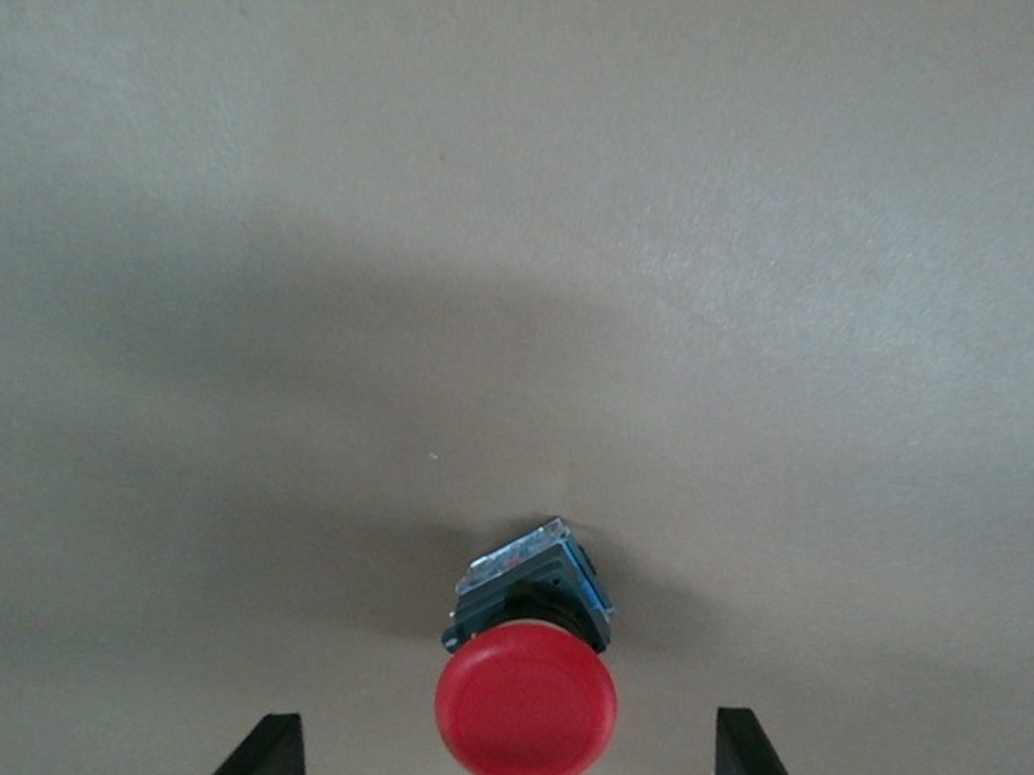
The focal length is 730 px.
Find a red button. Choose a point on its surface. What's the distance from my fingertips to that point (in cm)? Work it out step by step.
Where the fingertips would meet: pixel (512, 730), depth ≈ 16.4 cm
Red button: pixel (525, 695), depth ≈ 14.9 cm
Forward = object depth − fingertip depth = 14.9 − 16.4 = -1.5 cm
Right of the fingertips ≈ 0.4 cm
Down from the fingertips ≈ -1.3 cm
Straight-line distance = √(forward² + right² + down²) = √((-1.5)² + 0.4² + (-1.3)²) = 2.0 cm
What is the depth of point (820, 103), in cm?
19.5
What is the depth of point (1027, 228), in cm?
20.2
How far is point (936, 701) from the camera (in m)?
0.23
